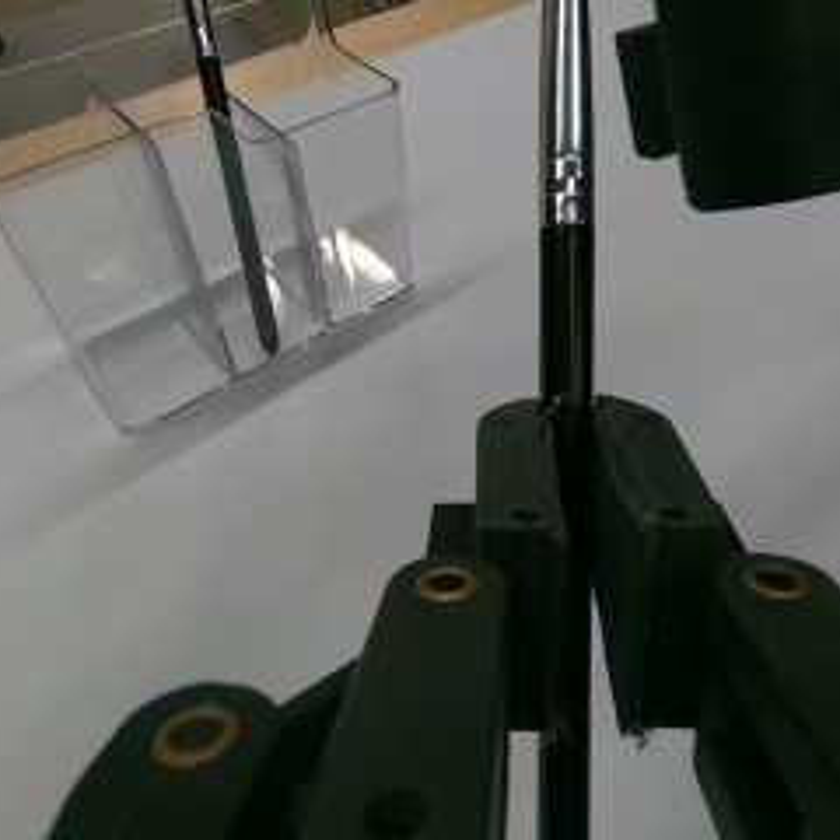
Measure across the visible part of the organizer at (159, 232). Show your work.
Physical size ≈ 13.0 cm
Opposite edges: (24, 269), (392, 81)
Size in pixels = sqrt((392 - 24)^2 + (269 - 81)^2) = 413 px
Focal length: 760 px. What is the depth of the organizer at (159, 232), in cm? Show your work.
Depth = focal length * physical size / size in pixels = 760 * 13.0 / 413 = 23.9 cm
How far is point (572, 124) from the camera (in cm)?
9.0
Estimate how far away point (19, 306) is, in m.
0.308
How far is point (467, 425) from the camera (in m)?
0.268
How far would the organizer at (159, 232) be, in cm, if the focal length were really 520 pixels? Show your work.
Depth = focal length * physical size / size in pixels = 520 * 13.0 / 413 = 16.4 cm
